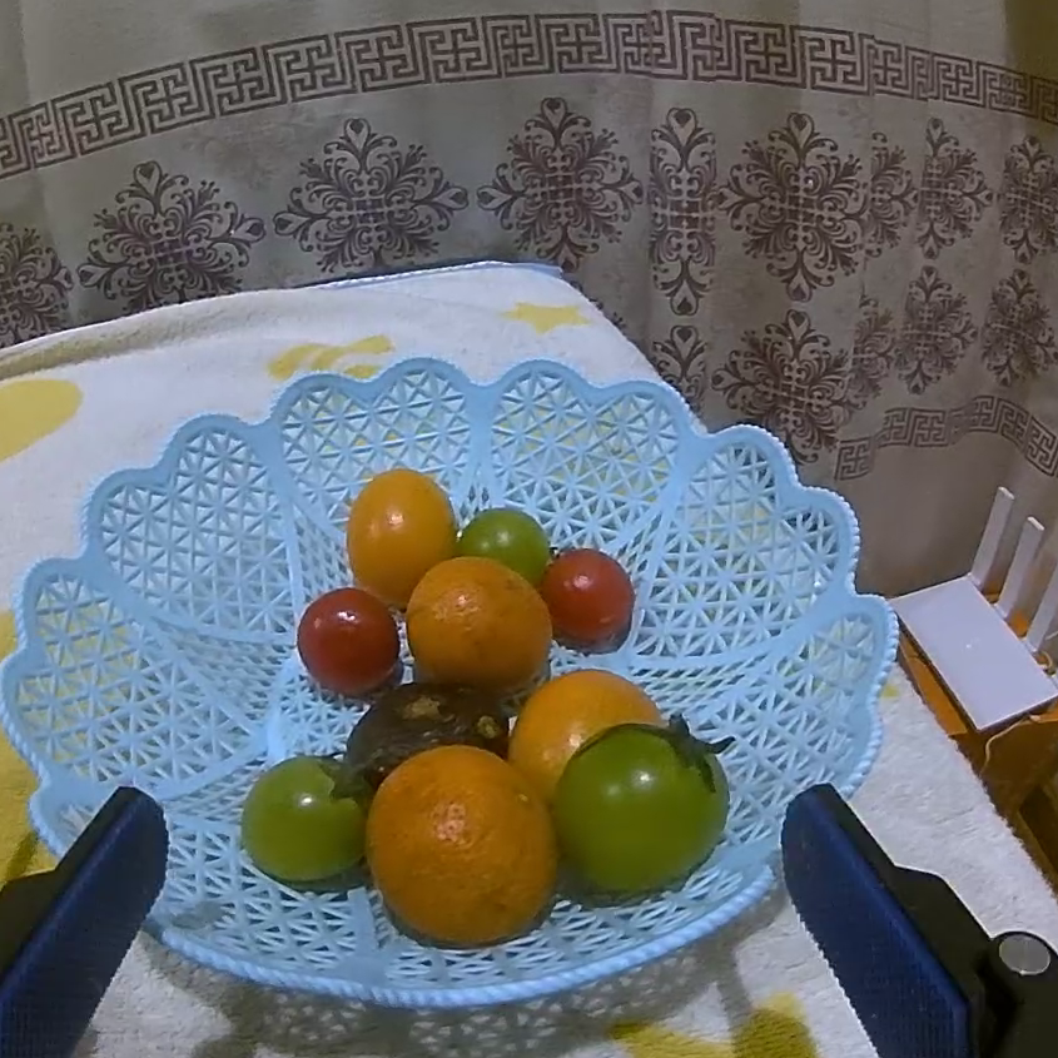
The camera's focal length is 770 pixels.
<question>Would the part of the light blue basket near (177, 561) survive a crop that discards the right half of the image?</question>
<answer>Yes.</answer>
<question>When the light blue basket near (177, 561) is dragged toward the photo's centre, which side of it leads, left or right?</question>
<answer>Right.</answer>
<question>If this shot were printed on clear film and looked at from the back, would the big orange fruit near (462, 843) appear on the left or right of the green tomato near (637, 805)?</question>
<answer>Right.</answer>
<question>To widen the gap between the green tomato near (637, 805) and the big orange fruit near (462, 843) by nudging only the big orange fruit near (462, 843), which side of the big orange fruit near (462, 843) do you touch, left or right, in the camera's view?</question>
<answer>Right.</answer>
